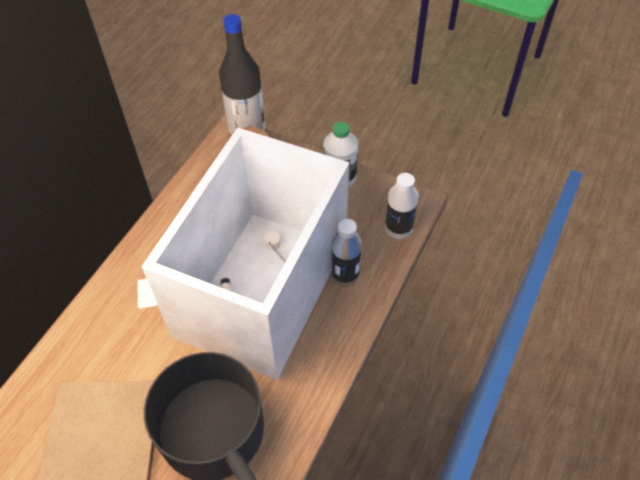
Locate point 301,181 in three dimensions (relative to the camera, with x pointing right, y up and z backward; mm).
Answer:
(-31, 99, -1161)

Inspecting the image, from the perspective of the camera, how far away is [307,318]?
1175mm

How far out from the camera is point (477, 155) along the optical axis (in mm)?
2495

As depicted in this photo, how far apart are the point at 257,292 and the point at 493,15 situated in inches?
87.68

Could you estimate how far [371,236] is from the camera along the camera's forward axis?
50.30 inches

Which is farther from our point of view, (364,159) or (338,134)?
(364,159)

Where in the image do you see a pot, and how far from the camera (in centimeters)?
[206,416], 107.6 centimeters

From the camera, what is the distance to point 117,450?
1.030 metres

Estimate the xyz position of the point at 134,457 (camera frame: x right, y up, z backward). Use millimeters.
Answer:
(-278, -326, -1024)

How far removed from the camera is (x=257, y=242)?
1.269 meters

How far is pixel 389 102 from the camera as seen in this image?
265.8 centimetres

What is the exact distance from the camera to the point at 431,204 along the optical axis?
132.0cm

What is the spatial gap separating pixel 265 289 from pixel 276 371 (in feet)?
0.571

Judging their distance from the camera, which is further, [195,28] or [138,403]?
[195,28]

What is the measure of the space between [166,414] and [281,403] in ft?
0.597

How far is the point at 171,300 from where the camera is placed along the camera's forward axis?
1033 millimetres

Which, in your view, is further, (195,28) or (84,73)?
(195,28)

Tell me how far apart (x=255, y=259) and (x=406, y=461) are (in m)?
0.905
